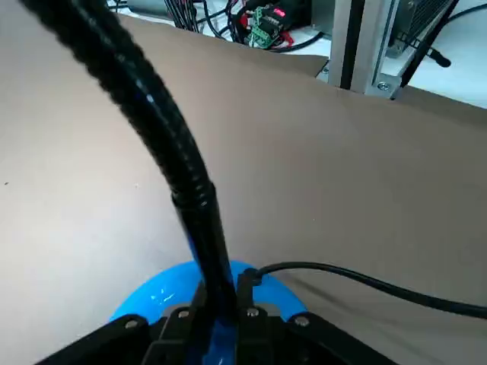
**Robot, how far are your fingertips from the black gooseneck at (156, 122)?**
118 millimeters

